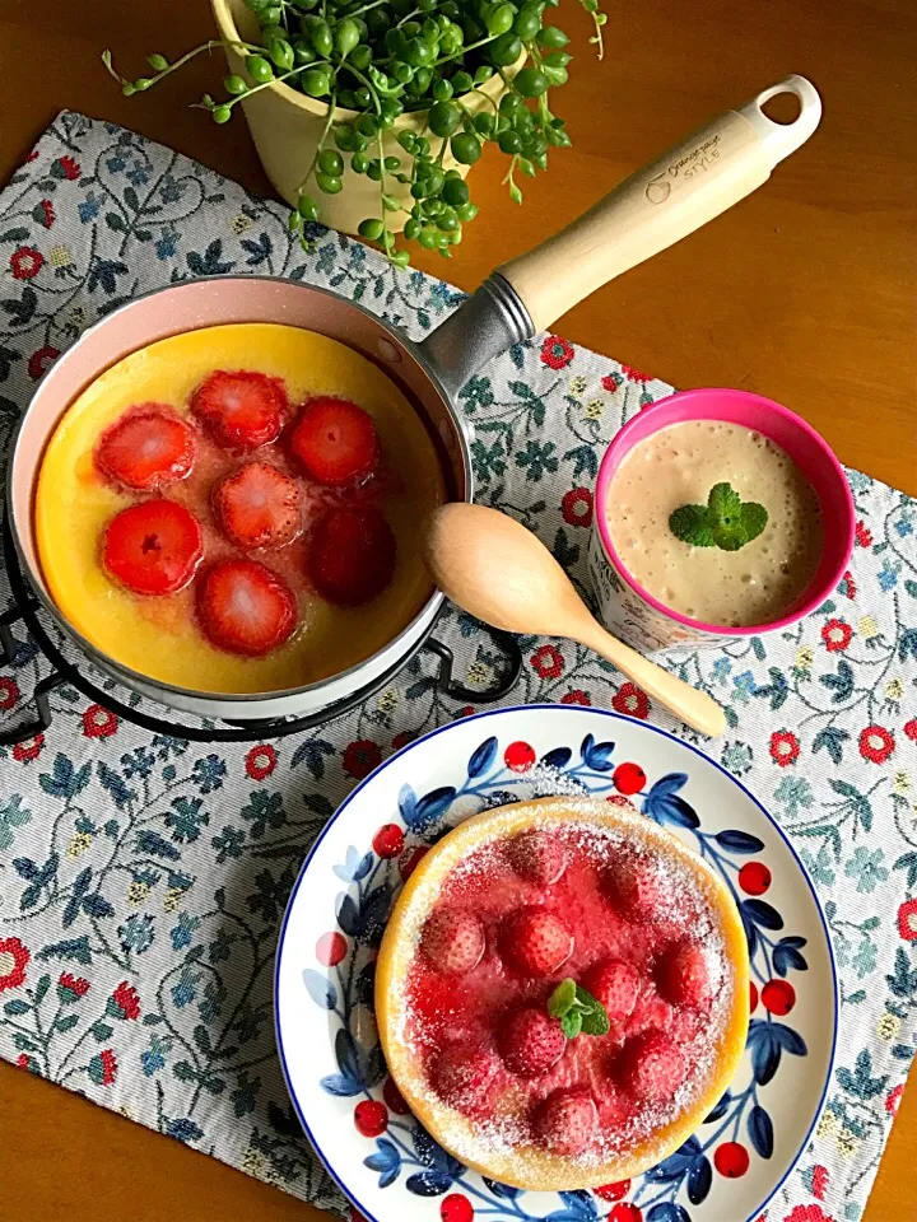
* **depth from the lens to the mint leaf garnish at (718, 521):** 23.9 inches
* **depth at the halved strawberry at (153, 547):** 23.7 inches
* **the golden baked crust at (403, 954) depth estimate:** 23.8 inches
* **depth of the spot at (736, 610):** 24.2 inches
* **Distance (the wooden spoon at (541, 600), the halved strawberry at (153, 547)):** 5.3 inches
